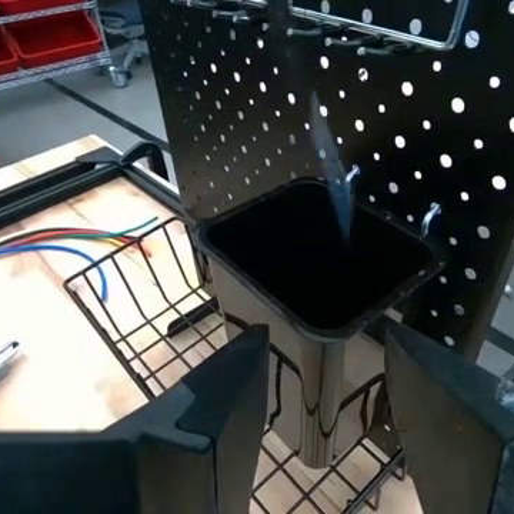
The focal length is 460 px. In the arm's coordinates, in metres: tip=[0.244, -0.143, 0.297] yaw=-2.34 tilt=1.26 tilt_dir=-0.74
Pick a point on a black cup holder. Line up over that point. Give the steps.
Black cup holder: at (317, 264)
Spot straight below the gripper: below the image
Gap right in the image: about 0.000 m
Gap up in the image: about 0.125 m
Image right, in the arm's axes = (cos(yaw), sin(yaw)) = (cos(-2.34), sin(-2.34)) = (-0.696, -0.718)
Image up, in the arm's axes = (-sin(yaw), cos(yaw)) = (0.718, -0.696)
Move = gap right * image right + gap up * image up = 0.000 * (-0.696, -0.718) + 0.125 * (0.718, -0.696) = (0.090, -0.087) m
Goal = tip + move = (0.244, -0.143) + (0.090, -0.087) = (0.334, -0.230) m
Distance to move = sqrt(0.090^2 + (-0.087)^2) = 0.125 m
Lined up already (within 0.02 m)? 0.125 >= 0.02, so no
